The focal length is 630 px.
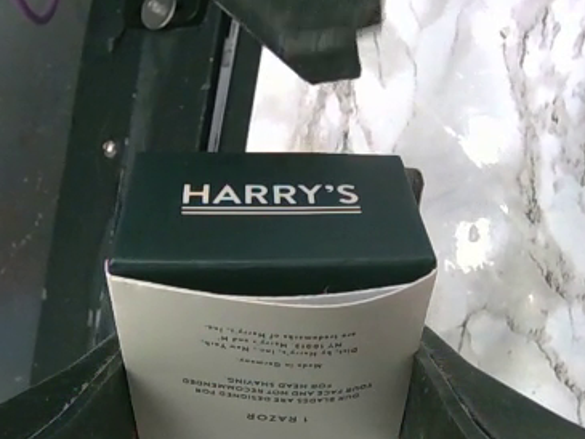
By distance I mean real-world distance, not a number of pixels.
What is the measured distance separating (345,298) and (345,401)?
2.2cm

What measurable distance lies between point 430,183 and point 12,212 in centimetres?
34.0

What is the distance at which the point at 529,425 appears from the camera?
8.1cm

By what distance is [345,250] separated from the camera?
0.330ft

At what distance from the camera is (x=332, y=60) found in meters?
0.145

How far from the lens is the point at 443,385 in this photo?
0.320 feet

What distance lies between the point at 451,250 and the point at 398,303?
21.2 cm

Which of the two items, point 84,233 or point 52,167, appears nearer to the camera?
point 84,233

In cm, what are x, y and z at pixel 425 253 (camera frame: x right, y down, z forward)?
(2.2, 0.6, 10.2)

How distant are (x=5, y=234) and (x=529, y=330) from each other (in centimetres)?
39.7

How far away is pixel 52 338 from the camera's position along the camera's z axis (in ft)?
1.473

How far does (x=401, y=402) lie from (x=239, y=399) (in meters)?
0.032

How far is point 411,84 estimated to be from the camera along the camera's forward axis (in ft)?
1.085

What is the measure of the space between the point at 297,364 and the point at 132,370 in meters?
0.030

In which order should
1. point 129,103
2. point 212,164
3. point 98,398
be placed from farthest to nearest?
1. point 129,103
2. point 212,164
3. point 98,398

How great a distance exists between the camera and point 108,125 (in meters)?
0.449

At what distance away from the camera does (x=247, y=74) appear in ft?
1.291

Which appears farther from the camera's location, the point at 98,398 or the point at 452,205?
the point at 452,205

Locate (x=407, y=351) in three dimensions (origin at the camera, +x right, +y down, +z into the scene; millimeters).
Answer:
(21, 24, 112)

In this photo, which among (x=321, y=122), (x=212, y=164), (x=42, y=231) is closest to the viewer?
(x=212, y=164)

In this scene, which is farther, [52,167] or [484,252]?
[52,167]

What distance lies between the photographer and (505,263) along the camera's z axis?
292mm

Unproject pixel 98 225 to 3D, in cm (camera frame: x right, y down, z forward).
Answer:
(-13.5, 0.4, 44.0)
